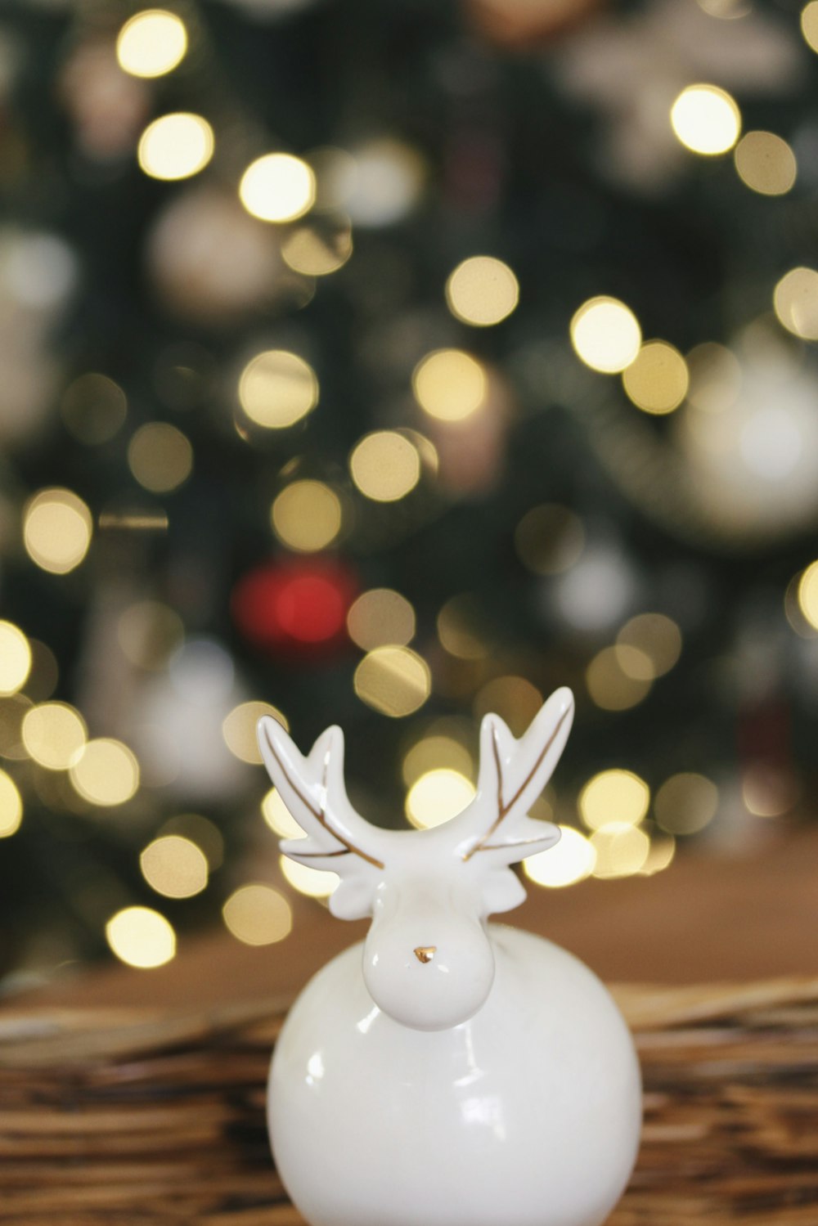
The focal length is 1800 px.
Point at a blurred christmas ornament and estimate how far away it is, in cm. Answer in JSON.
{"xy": [215, 258], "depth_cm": 94.7}
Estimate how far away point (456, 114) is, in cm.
98.8
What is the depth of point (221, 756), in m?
1.015
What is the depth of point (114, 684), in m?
1.038
